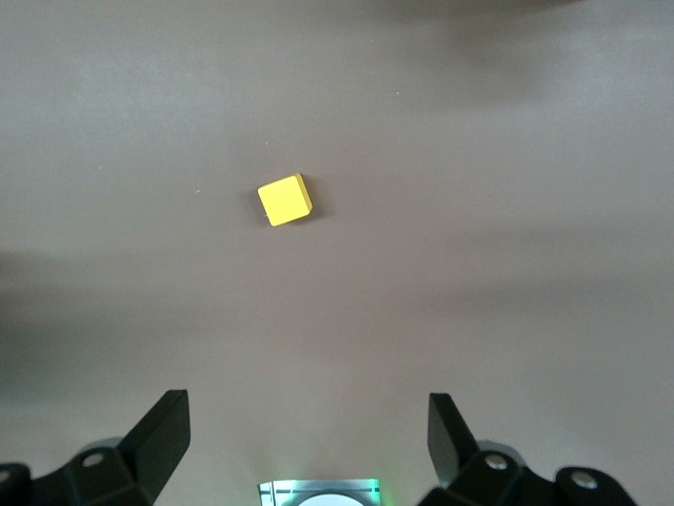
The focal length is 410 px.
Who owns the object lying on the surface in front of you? I can't tell from the photo who owns it.
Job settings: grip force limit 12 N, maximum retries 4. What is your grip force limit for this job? My grip force limit for this job is 12 N.
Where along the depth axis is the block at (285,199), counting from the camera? Close to 49.0 centimetres.
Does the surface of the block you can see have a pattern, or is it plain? It looks plain, with no visible pattern.
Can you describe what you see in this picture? A small yellow block sits on a plain greyish surface, with my two black gripper fingers and part of a shiny device visible along the bottom edge.
